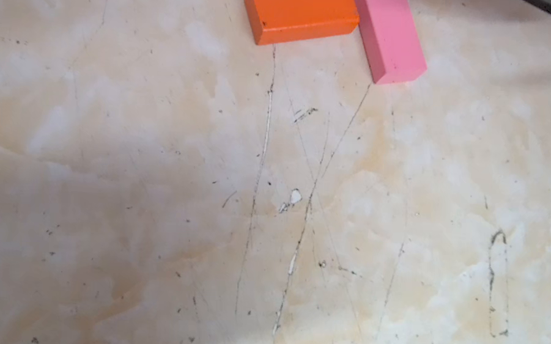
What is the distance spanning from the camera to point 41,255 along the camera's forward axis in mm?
179

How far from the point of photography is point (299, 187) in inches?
8.60

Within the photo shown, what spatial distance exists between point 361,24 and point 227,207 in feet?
0.432

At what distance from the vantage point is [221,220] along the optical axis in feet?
0.667

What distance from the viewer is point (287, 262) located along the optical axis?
20.7 centimetres

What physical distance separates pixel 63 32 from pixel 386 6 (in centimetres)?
17.7

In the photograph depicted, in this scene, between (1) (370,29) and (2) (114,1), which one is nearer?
(2) (114,1)

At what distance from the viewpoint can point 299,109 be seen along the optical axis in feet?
0.753

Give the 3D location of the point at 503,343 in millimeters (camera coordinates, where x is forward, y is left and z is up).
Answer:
(228, -128, -90)

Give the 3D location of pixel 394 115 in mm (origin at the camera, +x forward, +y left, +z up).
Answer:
(246, -71, 32)

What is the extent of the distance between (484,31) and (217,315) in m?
0.246

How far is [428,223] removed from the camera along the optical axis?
0.234 m

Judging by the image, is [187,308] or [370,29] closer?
[187,308]

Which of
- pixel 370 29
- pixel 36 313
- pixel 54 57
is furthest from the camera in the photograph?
pixel 370 29

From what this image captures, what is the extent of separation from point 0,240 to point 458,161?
0.242m

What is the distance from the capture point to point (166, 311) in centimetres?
18.7

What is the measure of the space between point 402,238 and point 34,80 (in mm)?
201

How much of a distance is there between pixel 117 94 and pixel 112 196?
48mm

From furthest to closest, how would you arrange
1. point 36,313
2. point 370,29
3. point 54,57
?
1. point 370,29
2. point 54,57
3. point 36,313

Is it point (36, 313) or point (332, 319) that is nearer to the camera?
point (36, 313)

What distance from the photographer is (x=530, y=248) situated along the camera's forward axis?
0.815 feet

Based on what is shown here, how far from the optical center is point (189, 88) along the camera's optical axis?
21.6 cm

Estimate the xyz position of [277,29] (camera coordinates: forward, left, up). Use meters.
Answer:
(0.221, -0.001, 0.072)
